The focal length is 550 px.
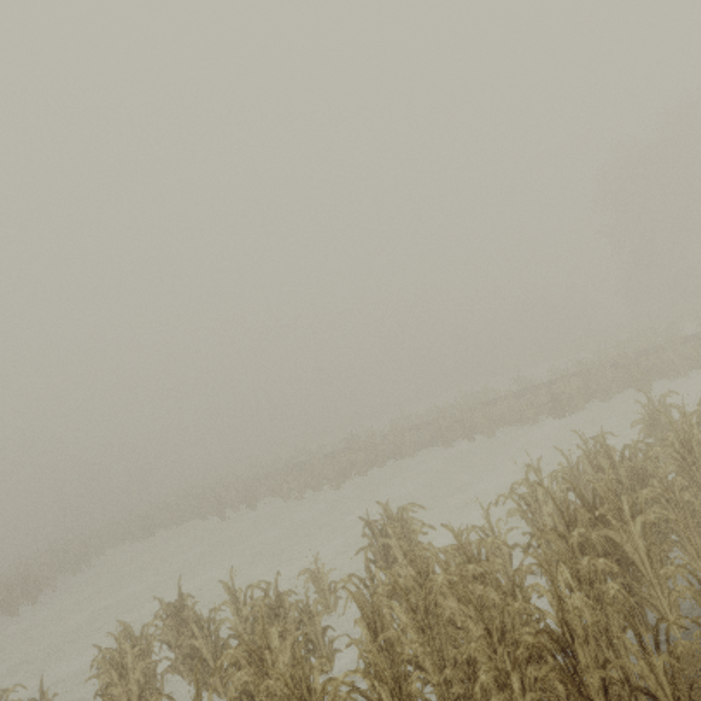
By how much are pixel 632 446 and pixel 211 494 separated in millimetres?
30695

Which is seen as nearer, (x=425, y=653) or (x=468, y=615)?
(x=425, y=653)

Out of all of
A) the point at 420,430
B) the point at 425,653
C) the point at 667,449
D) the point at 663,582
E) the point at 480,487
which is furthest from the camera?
the point at 420,430

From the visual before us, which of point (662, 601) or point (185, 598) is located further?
point (185, 598)

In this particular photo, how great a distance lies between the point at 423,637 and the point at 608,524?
2.64 m

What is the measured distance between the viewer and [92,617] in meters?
21.3

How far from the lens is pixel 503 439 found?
25.1 m

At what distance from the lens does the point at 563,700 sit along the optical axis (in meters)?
5.23

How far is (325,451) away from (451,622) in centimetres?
3400

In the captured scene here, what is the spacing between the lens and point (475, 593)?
684 cm

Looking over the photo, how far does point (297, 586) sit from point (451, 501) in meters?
5.43

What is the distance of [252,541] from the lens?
23887mm

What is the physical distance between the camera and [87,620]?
21086mm

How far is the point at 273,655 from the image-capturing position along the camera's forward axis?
296 inches

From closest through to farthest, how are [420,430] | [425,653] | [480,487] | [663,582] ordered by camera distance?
1. [425,653]
2. [663,582]
3. [480,487]
4. [420,430]

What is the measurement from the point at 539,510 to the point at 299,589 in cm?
838

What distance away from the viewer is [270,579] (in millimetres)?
17127

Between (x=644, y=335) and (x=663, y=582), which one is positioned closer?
(x=663, y=582)

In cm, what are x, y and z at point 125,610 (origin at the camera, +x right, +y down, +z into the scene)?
(-782, 901, 2035)

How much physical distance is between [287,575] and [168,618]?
6.31 m

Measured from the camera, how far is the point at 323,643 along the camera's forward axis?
9.31 metres
